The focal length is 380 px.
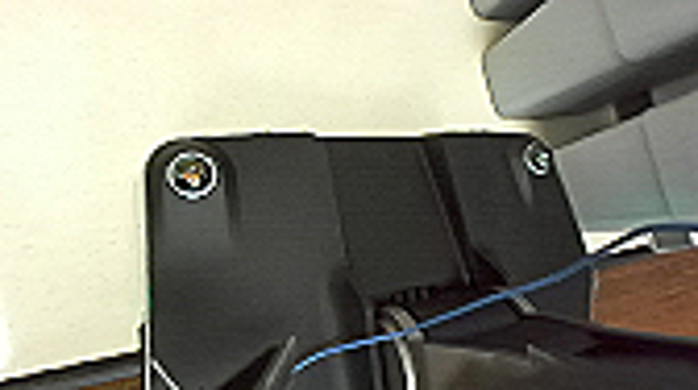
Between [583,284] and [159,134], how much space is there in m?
0.766

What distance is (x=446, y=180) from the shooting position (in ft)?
1.877

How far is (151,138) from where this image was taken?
682 mm

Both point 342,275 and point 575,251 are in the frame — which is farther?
point 575,251

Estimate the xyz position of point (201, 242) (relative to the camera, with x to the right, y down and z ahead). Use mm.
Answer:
(-165, 53, 424)

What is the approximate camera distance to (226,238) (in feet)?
1.422

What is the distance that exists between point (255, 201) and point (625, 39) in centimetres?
72.8

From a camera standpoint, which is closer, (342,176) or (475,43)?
(342,176)

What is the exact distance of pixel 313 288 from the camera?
17.32 inches

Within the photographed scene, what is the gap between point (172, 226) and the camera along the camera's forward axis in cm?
41.8

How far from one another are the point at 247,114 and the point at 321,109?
16.3cm

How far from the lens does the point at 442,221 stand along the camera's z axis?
0.570 metres

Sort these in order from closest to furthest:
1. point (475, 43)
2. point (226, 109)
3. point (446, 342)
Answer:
point (446, 342)
point (226, 109)
point (475, 43)

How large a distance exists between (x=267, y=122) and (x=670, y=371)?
0.719 meters

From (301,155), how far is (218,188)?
0.112 m

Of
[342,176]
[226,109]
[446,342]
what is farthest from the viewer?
[226,109]

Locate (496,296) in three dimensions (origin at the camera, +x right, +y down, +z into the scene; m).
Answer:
(0.153, 0.105, 0.390)

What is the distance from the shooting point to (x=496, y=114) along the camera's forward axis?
0.978 m

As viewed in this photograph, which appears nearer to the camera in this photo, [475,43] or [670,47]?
[670,47]

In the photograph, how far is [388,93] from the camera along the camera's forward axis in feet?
2.941

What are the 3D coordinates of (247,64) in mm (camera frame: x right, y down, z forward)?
(-212, -275, 790)

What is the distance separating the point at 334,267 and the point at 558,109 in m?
0.726

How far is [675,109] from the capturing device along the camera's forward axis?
2.133ft
